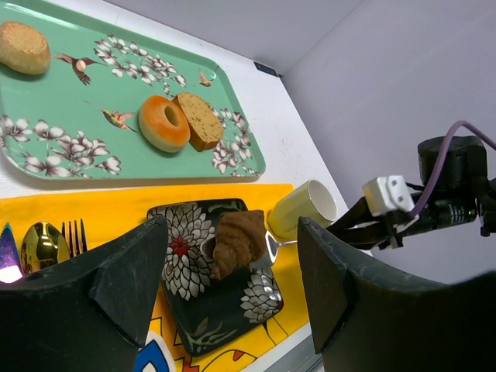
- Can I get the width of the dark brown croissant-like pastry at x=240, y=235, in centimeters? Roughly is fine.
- 6 cm
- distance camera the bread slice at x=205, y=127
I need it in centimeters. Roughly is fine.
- 55 cm
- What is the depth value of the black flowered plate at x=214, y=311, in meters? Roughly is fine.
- 0.40 m
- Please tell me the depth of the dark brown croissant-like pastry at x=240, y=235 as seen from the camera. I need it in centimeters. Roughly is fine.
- 37 cm
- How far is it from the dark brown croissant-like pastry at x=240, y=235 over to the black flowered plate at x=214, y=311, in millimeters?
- 120 mm
